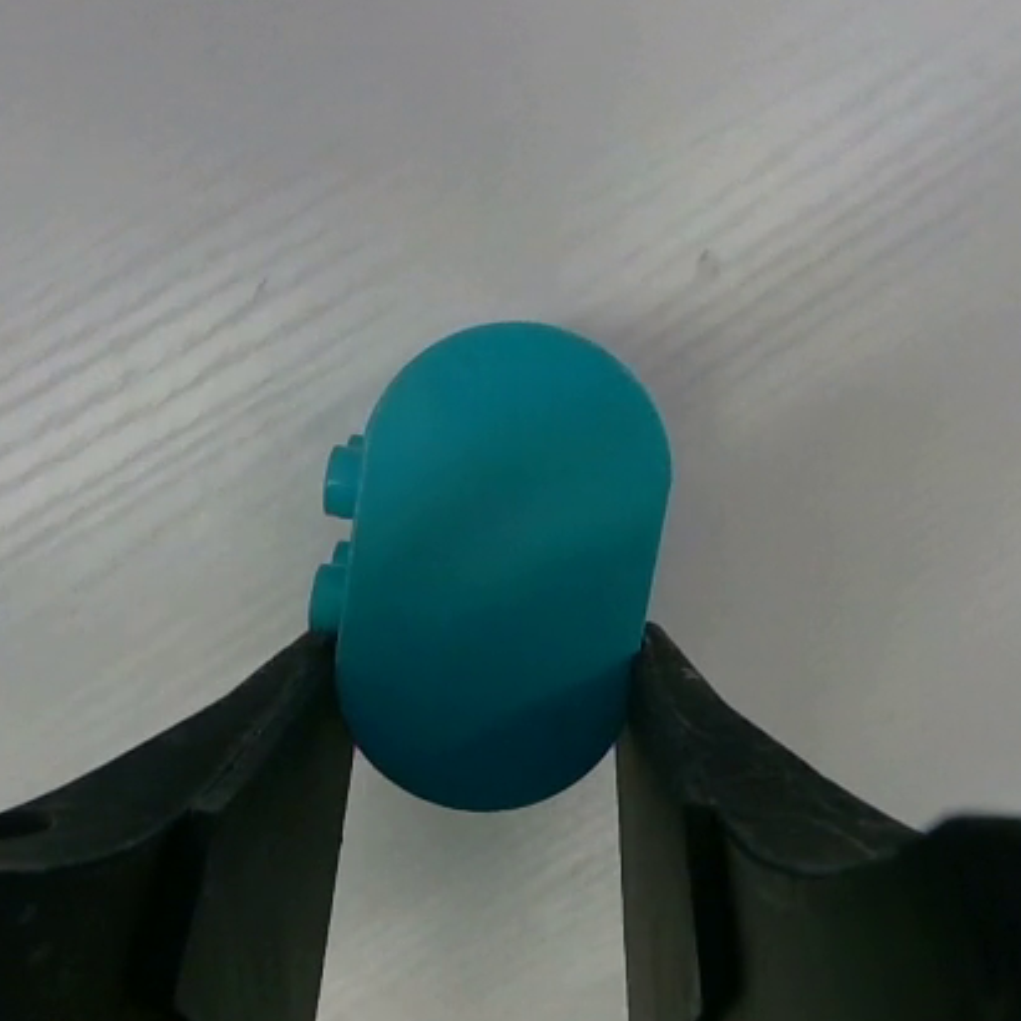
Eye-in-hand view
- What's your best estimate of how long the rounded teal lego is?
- 2.5 inches
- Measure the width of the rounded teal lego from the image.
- 1.5 inches
